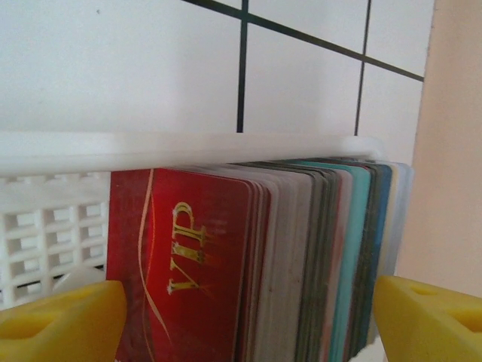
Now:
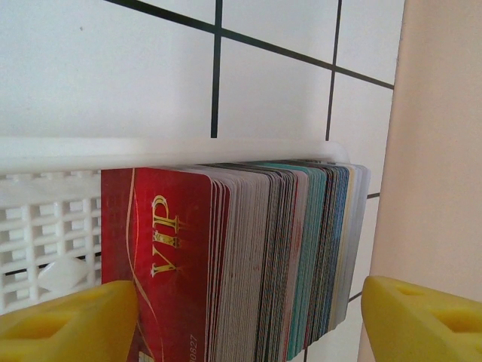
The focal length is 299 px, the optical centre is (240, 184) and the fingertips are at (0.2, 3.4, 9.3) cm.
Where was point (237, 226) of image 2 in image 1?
[278, 234]
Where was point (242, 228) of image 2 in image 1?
[283, 236]
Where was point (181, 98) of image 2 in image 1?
[206, 90]
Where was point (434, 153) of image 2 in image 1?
[467, 151]
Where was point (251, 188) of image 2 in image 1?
[294, 190]
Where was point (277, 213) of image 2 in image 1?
[319, 218]
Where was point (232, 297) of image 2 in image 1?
[271, 314]
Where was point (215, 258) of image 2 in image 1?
[253, 271]
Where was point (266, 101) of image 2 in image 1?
[294, 94]
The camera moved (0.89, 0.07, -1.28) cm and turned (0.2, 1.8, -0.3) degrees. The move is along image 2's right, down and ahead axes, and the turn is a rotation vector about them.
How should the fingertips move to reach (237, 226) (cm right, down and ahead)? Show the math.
Same point in image 1: (278, 234)
Lens distortion: small
Without the rotation = (278, 234) rotated by (-0.2, -1.8, 0.3) degrees = (268, 235)
Shift in x = 268 - 237 = 31 px
Pixels from centre = 268 - 240 = 28 px
Depth = (focal length × move right - pixels from centre × move ahead) / shift = (299 × 0.89 - 28 × (-1.28)) / 31 = (266.11 - (-35.84)) / 31 = 301.95 / 31 = 9.7 cm
Right of the camera = (x - centre x) × depth / focal length = (237 - 240) × 9.7 / 299 = -0.1 cm
Down from the camera = (y - centre y) × depth / focal length = (226 - 184) × 9.7 / 299 = 1.4 cm
Offset = (right, down, depth) - fingertips = (-0.1, 1.4, 9.7) - (0.2, 3.4, 9.3) = (-0.3, -2.0, 0.4) cm
If I closed now, would that point be between the fingertips? maybe
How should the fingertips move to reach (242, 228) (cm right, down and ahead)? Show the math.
Same point in image 1: (283, 236)
Lens distortion: small
Without the rotation = (283, 236) rotated by (-0.2, -1.8, 0.3) degrees = (273, 237)
Shift in x = 273 - 242 = 31 px
Pixels from centre = 273 - 240 = 33 px
Depth = (focal length × move right - pixels from centre × move ahead) / shift = (299 × 0.89 - 33 × (-1.28)) / 31 = (266.11 - (-42.24)) / 31 = 308.35 / 31 = 9.9 cm
Right of the camera = (x - centre x) × depth / focal length = (242 - 240) × 9.9 / 299 = 0.1 cm
Down from the camera = (y - centre y) × depth / focal length = (228 - 184) × 9.9 / 299 = 1.5 cm
Offset = (right, down, depth) - fingertips = (0.1, 1.5, 9.9) - (0.2, 3.4, 9.3) = (-0.1, -1.9, 0.6) cm
If I closed now, would that point be between the fingertips? maybe
